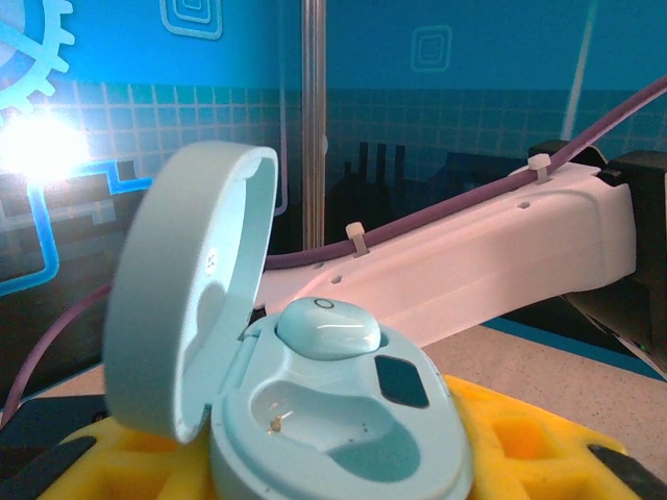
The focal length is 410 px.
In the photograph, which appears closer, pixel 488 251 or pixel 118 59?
pixel 488 251

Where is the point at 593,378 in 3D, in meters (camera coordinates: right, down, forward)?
(0.386, 0.192, 0.596)

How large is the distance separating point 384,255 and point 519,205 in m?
0.067

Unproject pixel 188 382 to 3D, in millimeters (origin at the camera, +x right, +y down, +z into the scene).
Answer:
(-27, 24, 74)

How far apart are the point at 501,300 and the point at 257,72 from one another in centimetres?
72.0

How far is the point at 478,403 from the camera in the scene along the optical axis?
77mm

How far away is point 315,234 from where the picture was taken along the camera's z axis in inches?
38.42

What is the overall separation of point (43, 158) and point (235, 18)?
0.397 metres

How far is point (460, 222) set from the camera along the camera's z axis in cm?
18.1

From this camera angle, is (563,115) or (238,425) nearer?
(238,425)

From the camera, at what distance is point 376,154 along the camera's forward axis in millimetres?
847

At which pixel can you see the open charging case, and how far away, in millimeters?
[417, 458], 62 millimeters

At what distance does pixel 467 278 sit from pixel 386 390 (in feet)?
0.382

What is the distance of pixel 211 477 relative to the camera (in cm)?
6.4

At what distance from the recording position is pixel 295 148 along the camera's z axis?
2.945ft

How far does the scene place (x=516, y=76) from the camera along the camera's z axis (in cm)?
65.9

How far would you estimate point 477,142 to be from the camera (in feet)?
2.369

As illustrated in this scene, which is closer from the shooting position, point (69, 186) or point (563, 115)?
point (69, 186)
